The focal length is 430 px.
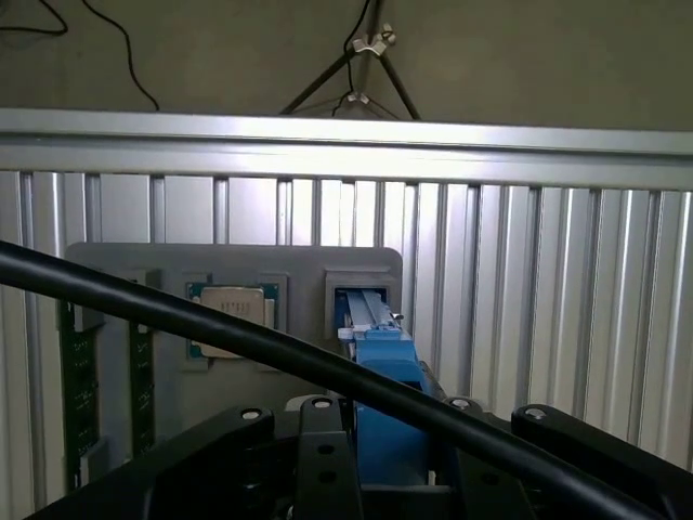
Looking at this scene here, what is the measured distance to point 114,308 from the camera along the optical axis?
0.072 metres

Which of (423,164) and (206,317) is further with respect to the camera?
(423,164)

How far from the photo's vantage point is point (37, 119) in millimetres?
253

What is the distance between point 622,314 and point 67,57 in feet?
4.254

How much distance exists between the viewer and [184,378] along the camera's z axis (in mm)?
264

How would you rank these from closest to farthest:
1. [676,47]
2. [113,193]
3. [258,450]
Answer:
[258,450]
[113,193]
[676,47]

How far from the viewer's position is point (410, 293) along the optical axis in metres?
0.274

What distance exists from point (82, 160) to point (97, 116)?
0.093 feet

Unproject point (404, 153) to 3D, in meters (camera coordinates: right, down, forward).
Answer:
(0.037, -0.070, 0.268)

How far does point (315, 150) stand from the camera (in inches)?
10.47

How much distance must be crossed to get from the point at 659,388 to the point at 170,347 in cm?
32.4

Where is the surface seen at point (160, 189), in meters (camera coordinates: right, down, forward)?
(-0.116, -0.047, 0.265)

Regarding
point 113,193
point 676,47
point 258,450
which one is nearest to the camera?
point 258,450

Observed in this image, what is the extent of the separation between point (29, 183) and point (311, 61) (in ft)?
3.148

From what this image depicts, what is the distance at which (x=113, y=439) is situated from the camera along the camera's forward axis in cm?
26.2

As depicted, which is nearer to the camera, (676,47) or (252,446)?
(252,446)

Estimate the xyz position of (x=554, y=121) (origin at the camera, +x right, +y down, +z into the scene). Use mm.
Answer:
(566, -387, 1146)

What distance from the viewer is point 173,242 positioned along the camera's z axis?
26.3cm

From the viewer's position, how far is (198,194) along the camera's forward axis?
263 mm

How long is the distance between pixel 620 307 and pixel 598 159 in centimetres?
9.9

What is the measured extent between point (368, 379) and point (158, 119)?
0.238 meters

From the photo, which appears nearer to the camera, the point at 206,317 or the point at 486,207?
the point at 206,317

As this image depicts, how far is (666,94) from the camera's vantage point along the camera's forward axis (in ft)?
3.784
